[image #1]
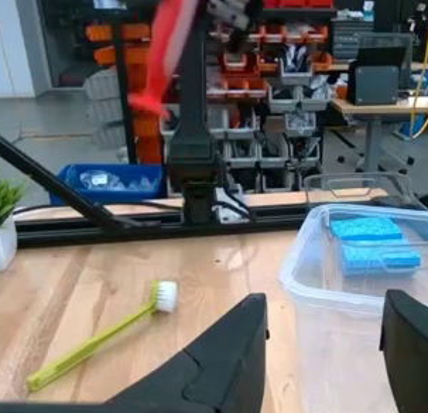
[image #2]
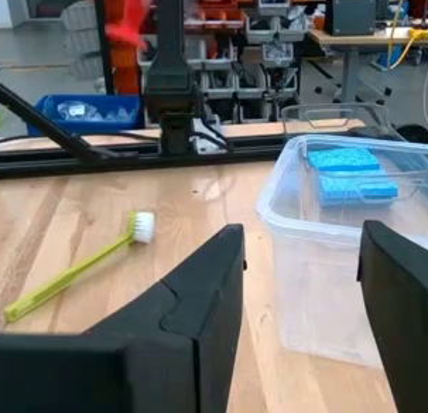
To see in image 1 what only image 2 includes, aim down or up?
Down
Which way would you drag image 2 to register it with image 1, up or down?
Down
